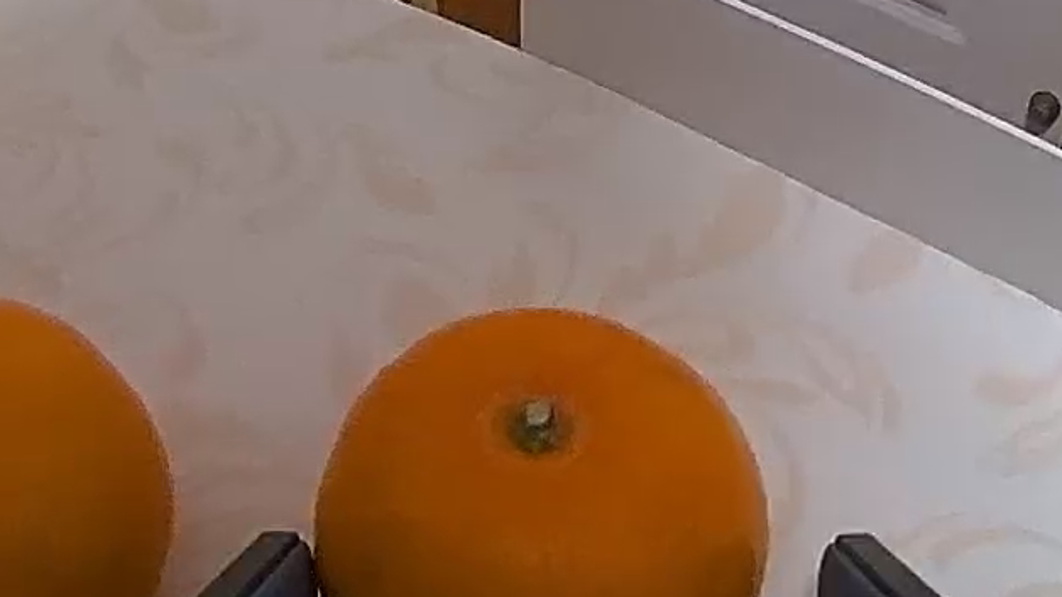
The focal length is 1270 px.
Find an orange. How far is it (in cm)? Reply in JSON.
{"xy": [543, 533], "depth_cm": 13.6}
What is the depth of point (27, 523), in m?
0.139
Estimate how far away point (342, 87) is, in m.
0.254
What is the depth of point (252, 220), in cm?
23.0
